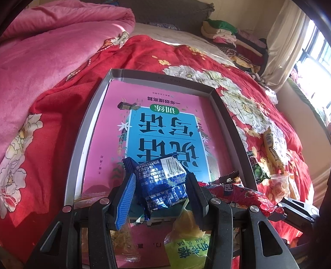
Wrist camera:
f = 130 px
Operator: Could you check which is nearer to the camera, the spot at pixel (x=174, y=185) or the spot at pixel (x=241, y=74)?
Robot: the spot at pixel (x=174, y=185)
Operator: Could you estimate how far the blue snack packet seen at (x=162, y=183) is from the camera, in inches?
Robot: 4.9 in
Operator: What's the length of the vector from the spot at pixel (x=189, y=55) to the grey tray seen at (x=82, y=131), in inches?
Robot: 21.0 in
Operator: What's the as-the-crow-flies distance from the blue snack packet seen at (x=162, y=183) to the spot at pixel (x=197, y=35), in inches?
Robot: 80.9 in
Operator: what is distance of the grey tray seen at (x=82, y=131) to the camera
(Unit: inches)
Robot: 5.2 in
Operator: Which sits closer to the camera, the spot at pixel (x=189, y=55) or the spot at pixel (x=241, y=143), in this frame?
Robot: the spot at pixel (x=241, y=143)
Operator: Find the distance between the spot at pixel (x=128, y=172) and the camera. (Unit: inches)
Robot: 5.2 in
